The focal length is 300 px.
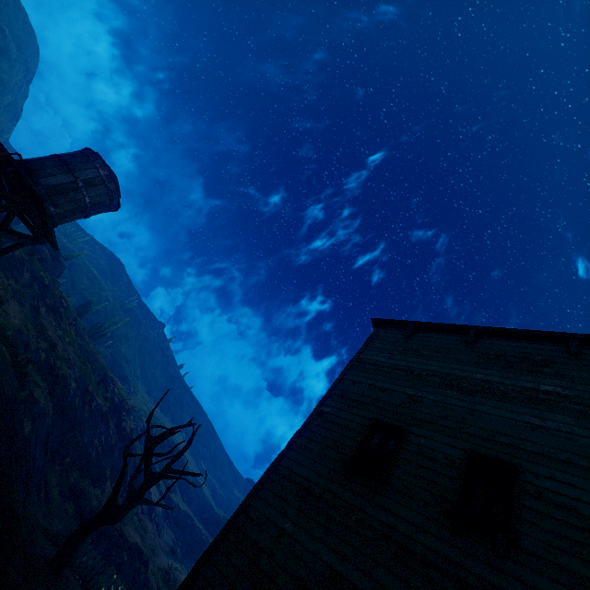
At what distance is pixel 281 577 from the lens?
4.86 metres

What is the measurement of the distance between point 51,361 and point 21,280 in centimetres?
679

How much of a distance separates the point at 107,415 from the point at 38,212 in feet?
66.2

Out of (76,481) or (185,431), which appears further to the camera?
(185,431)

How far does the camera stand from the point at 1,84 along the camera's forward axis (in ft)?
193

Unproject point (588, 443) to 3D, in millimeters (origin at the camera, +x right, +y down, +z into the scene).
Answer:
(5190, 2632, 5215)

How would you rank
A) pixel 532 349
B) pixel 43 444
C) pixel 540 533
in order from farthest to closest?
pixel 43 444 → pixel 532 349 → pixel 540 533

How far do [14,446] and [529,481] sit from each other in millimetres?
15663

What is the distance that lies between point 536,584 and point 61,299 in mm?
31486

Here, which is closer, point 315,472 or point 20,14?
point 315,472

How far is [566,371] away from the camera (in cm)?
664

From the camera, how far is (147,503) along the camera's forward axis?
12.1m

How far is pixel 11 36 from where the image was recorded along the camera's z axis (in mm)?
59156

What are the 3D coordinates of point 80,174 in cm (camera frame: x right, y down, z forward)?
(-824, -463, 1134)

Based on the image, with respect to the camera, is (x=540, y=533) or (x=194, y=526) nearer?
(x=540, y=533)

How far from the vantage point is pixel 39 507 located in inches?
538

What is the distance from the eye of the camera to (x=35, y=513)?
1261 centimetres

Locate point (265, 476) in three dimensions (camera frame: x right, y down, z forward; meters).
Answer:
(-0.65, 4.05, 6.59)

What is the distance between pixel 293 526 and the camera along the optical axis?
5500 mm

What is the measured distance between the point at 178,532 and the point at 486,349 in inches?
1781

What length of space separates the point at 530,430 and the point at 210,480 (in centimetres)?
8882

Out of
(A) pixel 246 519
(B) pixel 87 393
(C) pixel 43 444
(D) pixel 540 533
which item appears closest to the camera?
(D) pixel 540 533

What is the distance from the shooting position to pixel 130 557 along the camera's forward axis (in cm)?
1812
